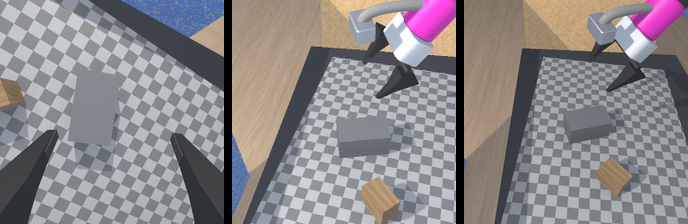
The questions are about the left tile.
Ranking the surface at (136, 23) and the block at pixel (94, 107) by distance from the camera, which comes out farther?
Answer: The surface at (136, 23).
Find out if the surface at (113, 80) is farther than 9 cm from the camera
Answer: yep
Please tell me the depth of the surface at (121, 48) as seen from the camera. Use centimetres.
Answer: About 23.6 cm.
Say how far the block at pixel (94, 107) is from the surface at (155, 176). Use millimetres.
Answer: Around 167 mm, point to point.
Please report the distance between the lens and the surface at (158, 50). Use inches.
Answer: Around 9.6 in.
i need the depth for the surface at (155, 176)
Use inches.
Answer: Approximately 10.2 in.
